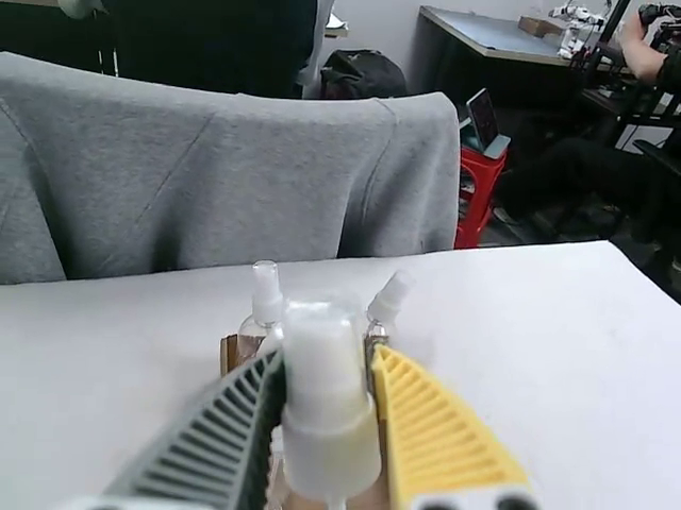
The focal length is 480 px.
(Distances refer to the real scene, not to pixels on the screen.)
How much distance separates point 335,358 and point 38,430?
1.186 feet

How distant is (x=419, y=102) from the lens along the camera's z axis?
0.53m

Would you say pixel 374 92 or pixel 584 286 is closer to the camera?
pixel 584 286

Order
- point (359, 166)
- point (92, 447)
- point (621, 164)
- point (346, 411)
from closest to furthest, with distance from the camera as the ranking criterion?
point (346, 411) → point (92, 447) → point (359, 166) → point (621, 164)

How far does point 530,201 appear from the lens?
1823 millimetres

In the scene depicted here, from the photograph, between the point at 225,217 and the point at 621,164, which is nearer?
the point at 225,217

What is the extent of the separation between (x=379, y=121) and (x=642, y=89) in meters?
1.51

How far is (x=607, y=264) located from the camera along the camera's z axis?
0.69 m

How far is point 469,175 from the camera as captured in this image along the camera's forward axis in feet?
5.31

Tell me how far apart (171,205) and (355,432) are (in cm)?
40.1

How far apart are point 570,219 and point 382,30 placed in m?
1.11

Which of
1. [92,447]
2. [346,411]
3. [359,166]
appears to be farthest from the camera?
[359,166]

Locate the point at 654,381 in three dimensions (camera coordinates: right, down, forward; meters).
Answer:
(0.341, 0.136, 0.523)

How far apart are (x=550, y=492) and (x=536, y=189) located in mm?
1543

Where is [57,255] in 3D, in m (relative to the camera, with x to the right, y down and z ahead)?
(-0.277, -0.001, 0.472)

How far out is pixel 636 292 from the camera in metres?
0.65

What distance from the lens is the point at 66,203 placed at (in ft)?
1.49

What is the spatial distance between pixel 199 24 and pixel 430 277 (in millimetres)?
501

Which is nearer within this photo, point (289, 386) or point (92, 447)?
point (289, 386)

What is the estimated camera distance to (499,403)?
46.5cm

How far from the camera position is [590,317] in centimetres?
59.0

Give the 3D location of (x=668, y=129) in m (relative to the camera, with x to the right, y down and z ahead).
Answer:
(1.159, -0.452, 1.701)

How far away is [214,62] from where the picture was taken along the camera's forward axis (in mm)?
756
